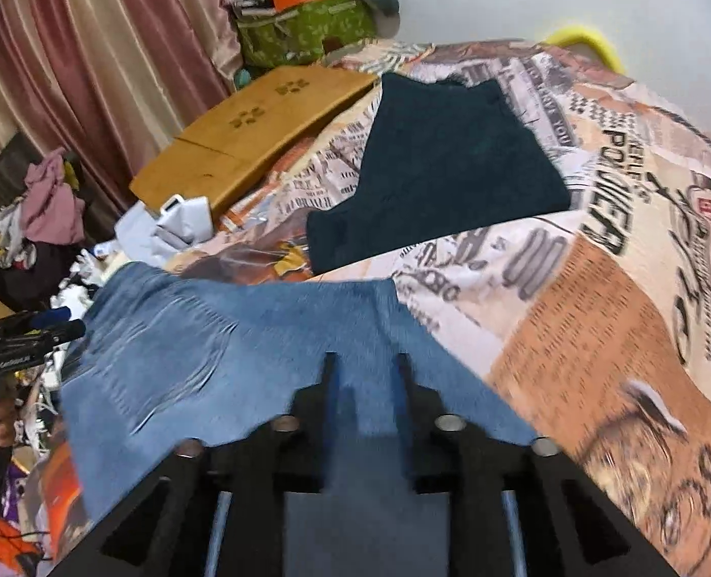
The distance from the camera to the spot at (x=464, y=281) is two hundred three millimetres.
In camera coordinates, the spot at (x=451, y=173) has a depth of two hundred ninety-nine millimetres.
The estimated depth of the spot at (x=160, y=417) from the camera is one hundred forty-nine millimetres.
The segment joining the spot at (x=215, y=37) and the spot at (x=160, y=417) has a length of one thousand seven hundred ninety-nine millimetres.
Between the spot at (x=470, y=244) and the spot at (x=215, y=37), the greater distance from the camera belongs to the spot at (x=215, y=37).
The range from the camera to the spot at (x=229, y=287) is two hundred forty-five millimetres.
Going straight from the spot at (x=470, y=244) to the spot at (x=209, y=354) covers one hundred ninety-eight millimetres.
